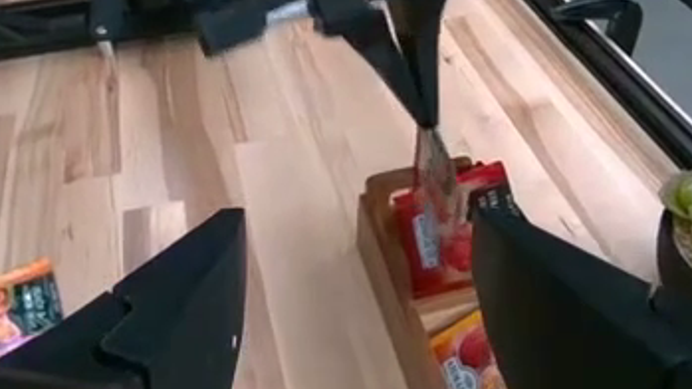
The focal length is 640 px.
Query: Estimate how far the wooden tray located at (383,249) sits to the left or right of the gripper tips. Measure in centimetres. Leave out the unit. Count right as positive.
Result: 3.2
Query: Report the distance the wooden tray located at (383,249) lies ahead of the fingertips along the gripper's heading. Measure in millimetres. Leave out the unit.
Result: 228
